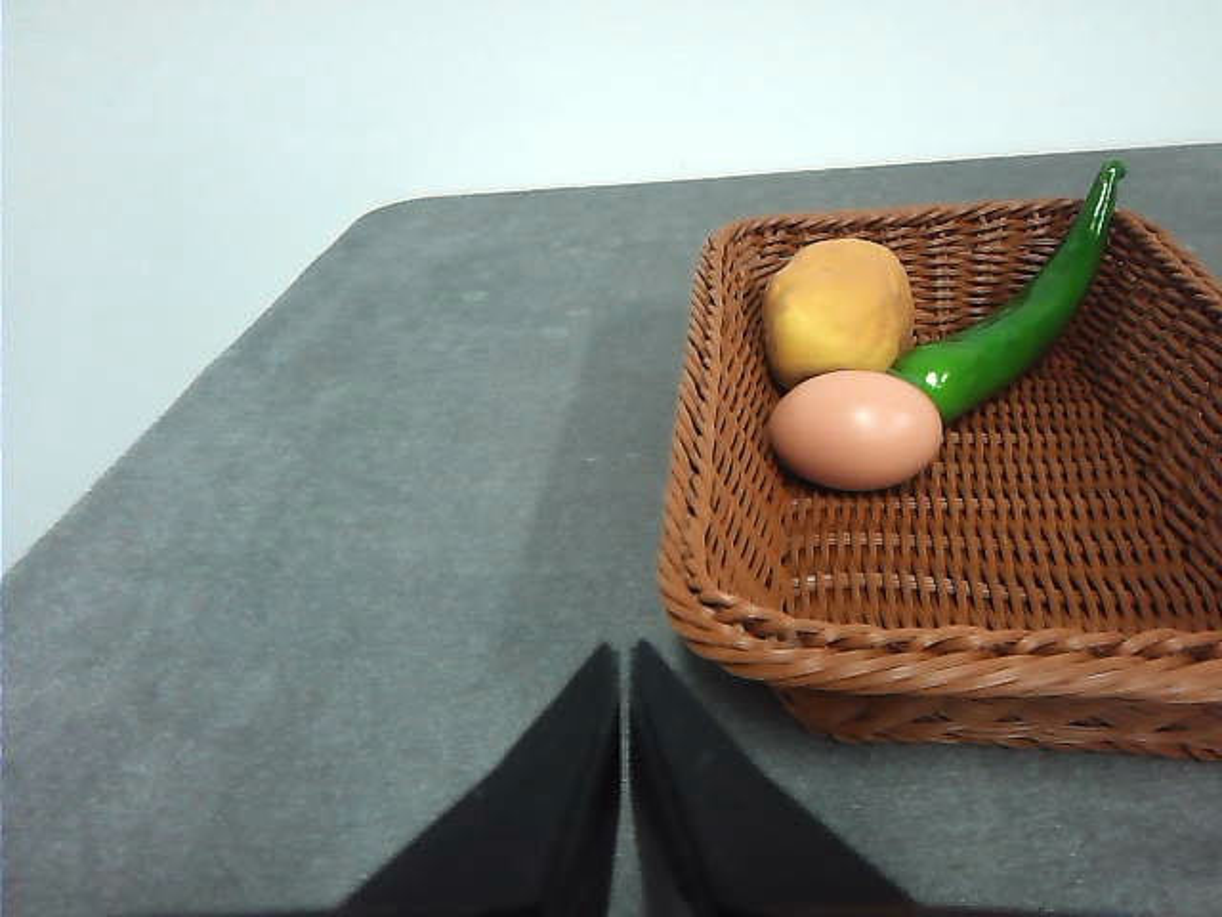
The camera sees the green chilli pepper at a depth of 35 centimeters.
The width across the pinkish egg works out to 4 centimeters.
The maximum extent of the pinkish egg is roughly 6 centimeters.
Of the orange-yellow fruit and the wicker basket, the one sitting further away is the orange-yellow fruit.
